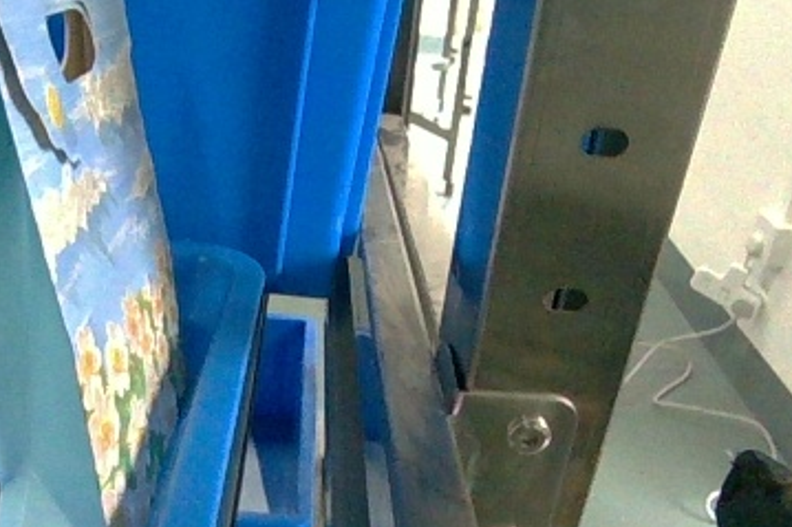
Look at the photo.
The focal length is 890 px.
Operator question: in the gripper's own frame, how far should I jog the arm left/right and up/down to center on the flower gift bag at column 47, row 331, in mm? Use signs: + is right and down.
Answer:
(-63, 46)
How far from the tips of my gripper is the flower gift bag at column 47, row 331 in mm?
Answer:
119
